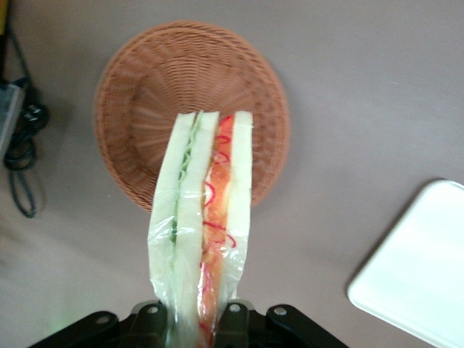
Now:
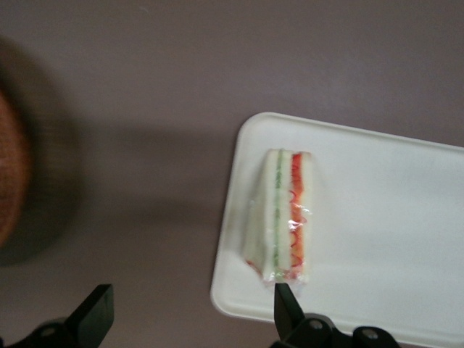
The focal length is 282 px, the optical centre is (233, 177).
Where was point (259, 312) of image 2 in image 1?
[377, 310]
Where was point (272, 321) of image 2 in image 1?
[383, 319]
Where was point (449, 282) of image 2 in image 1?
out of view
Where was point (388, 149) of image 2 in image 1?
out of view
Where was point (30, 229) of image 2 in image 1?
hidden
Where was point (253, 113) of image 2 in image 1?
[441, 176]
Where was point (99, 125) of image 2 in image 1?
[324, 149]
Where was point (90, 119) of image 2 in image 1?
[320, 144]
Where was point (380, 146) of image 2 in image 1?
out of view
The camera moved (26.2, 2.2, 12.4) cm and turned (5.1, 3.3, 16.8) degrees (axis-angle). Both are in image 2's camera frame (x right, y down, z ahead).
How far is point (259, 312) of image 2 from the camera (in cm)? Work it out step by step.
In image 1: (377, 310)
Lens distortion: small
Corrected for the turn = (377, 310) rotated by (-5.1, -3.3, -16.8) degrees = (398, 291)
Parallax in x = 398 - 259 = 139 px
Pixels from centre = 398 - 233 = 165 px
Depth = (focal length · move right - pixels from centre · move ahead) / parallax = (282 · 26.2 - 165 · 12.4) / 139 = (7388.4 - 2046) / 139 = 5342.4 / 139 = 38.4 cm
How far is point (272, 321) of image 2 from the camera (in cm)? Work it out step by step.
In image 1: (383, 319)
Lens distortion: small
Corrected for the turn = (383, 319) rotated by (-5.1, -3.3, -16.8) degrees = (407, 298)
Parallax in x = 407 - 272 = 135 px
Pixels from centre = 407 - 233 = 174 px
Depth = (focal length · move right - pixels from centre · move ahead) / parallax = (282 · 26.2 - 174 · 12.4) / 135 = (7388.4 - 2157.6) / 135 = 5230.8 / 135 = 38.7 cm
